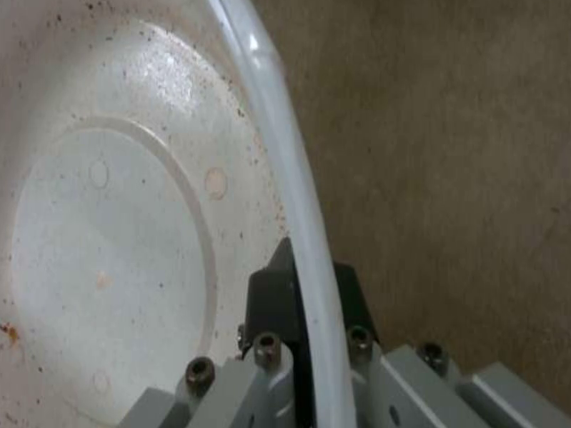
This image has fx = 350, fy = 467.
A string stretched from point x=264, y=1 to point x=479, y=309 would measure 0.600 m.
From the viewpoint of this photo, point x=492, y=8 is 0.580 m away.
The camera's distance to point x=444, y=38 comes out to 0.607 m.
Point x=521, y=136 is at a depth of 0.580 m.
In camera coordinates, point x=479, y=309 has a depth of 0.629 m.
